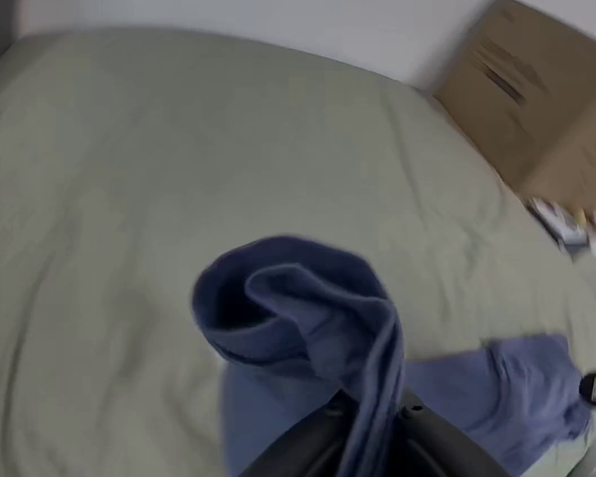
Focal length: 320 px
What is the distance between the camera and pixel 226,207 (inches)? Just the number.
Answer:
16.6
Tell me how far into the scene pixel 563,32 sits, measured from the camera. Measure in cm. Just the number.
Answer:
52.8
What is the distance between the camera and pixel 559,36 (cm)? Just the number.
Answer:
54.3
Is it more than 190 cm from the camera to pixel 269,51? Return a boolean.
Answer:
False
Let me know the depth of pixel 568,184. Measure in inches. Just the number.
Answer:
28.5
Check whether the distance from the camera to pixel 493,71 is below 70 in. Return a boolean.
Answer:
True
